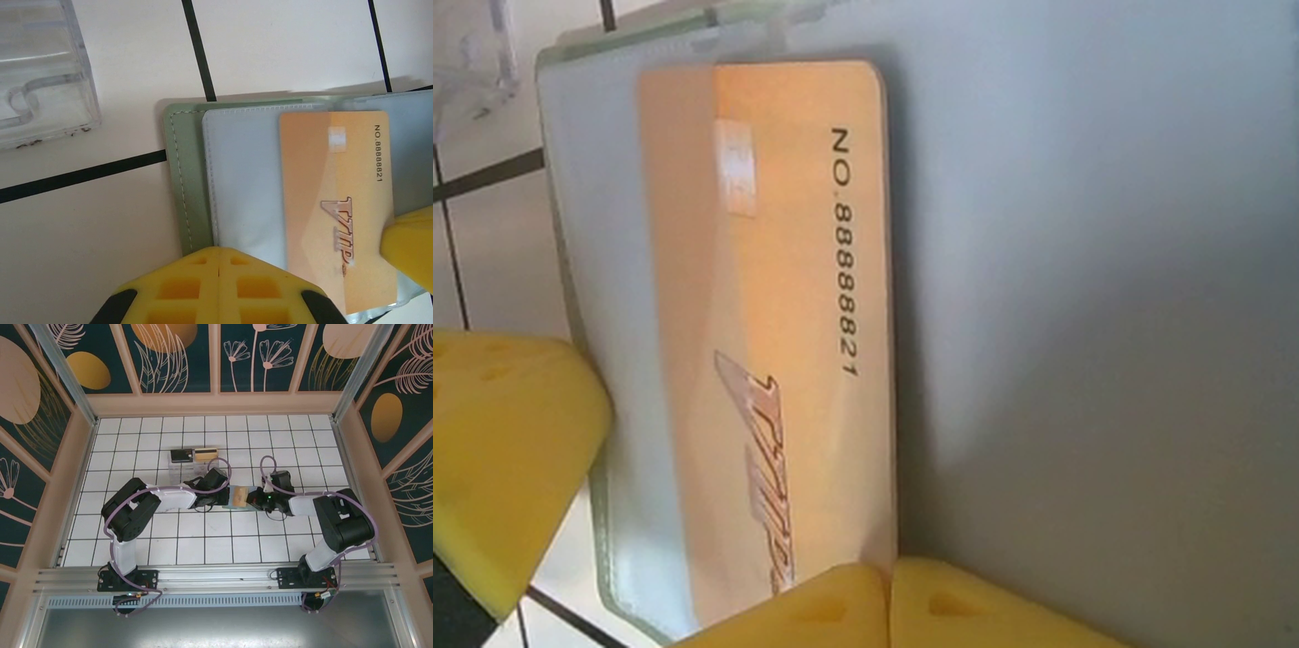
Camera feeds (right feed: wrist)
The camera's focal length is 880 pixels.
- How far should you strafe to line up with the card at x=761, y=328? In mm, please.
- left 15mm
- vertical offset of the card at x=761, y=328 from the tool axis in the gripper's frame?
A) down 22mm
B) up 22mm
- B)
